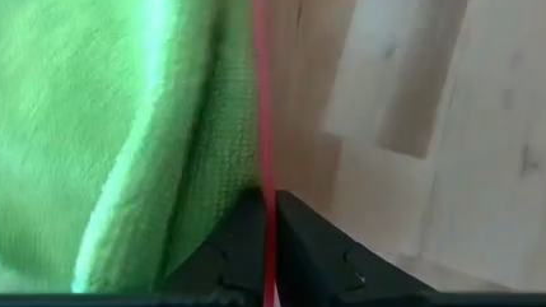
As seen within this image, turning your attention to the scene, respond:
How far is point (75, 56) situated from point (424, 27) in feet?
0.456

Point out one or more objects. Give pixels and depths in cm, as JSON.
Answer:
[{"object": "green towel", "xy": [69, 97], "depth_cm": 15.1}]

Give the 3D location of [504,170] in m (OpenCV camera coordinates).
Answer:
(0.088, 0.006, 0.165)

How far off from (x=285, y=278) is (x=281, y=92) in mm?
101

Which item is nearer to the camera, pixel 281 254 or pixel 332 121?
pixel 281 254

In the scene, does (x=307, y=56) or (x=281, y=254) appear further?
(x=307, y=56)

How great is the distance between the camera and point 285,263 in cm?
8.6

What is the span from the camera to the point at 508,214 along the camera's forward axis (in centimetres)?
16.5

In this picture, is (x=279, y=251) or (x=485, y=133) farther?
(x=485, y=133)

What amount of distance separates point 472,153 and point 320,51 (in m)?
0.072

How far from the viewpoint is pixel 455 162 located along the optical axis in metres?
0.167

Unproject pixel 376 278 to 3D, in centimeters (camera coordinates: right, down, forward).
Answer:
(1.5, 1.9, 6.4)

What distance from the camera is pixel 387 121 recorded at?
0.558 ft

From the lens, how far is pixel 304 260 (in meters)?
0.073

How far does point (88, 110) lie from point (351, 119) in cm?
10.4

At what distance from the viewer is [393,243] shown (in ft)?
0.551

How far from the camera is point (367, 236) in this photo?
16.9cm

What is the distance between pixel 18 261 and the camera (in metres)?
0.154
